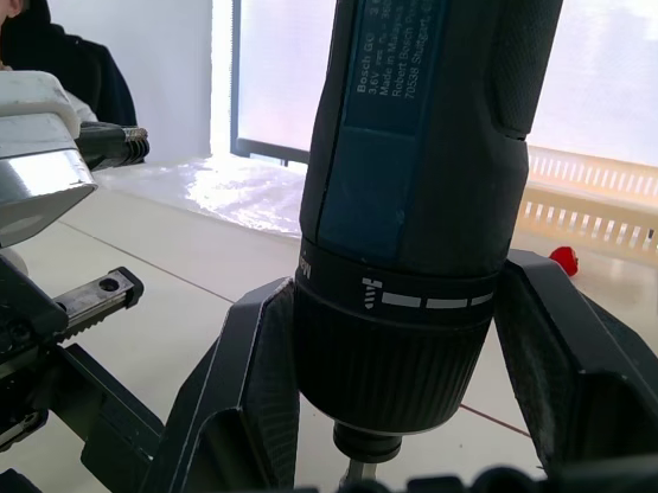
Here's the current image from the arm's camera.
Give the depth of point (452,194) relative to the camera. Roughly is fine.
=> The depth is 7 cm.
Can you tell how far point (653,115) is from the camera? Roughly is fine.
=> Approximately 69 cm.
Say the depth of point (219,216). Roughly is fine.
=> 51 cm or so.
